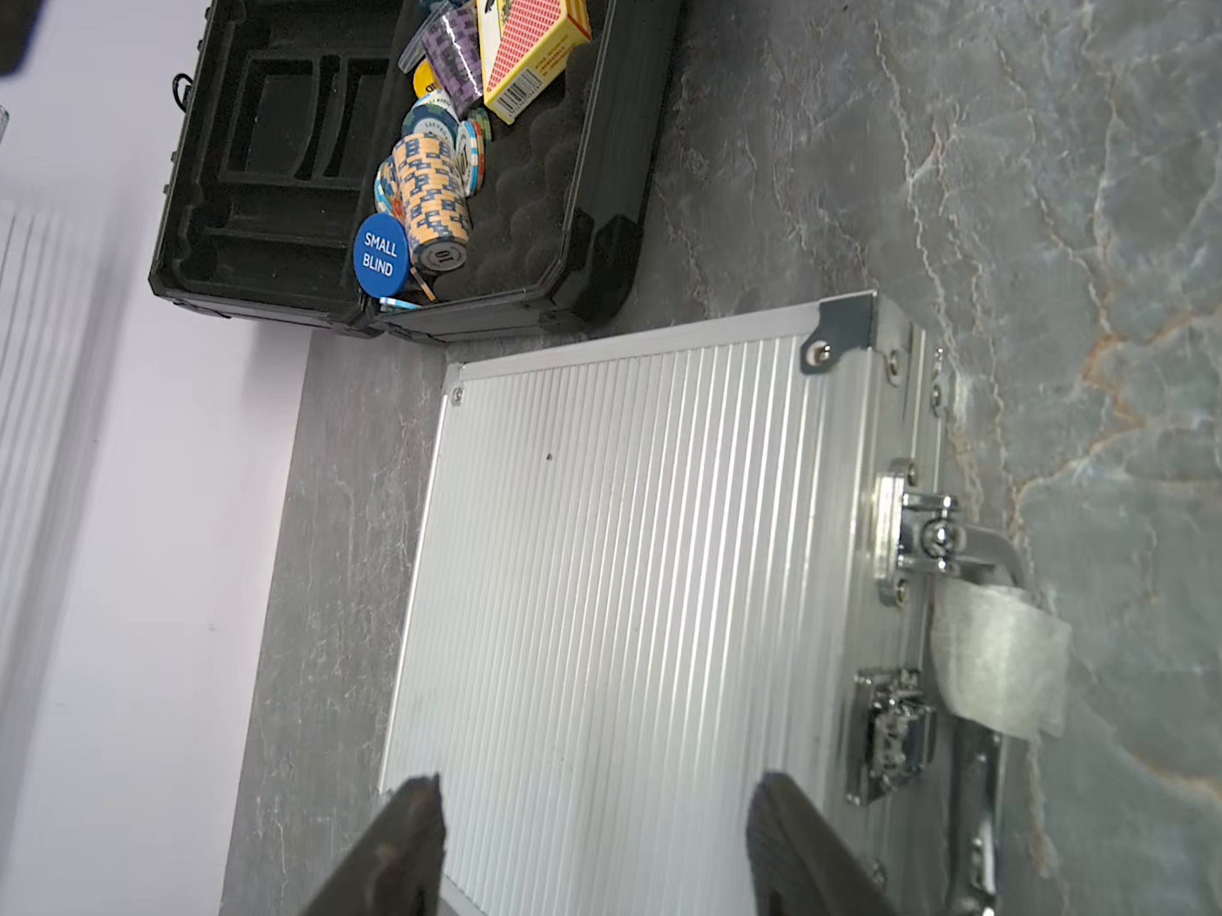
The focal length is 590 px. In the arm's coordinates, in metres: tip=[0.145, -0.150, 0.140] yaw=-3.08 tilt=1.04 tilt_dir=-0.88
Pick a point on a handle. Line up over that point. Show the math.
Handle: at (974, 831)
Going straight down, the gripper lands at: (806, 760)
Offset right in the picture ≈ 0.022 m
Offset up in the picture ≈ -0.019 m
Picture right, in the arm's axes = (cos(yaw), sin(yaw)) = (cos(-3.08), sin(-3.08)) = (-0.998, -0.062)
Picture up, in the arm's axes = (-sin(yaw), cos(yaw)) = (0.062, -0.998)
Move = offset right · picture right + offset up · picture up = 0.022 · (-0.998, -0.062) + (-0.019) · (0.062, -0.998) = (-0.023, 0.018) m
New position = tip + move = (0.145, -0.150) + (-0.023, 0.018) = (0.122, -0.132) m
Length of the move = √((-0.023)² + 0.018²) = 0.029 m
Lined up already (within 0.02 m)? 0.029 ≥ 0.02, so no
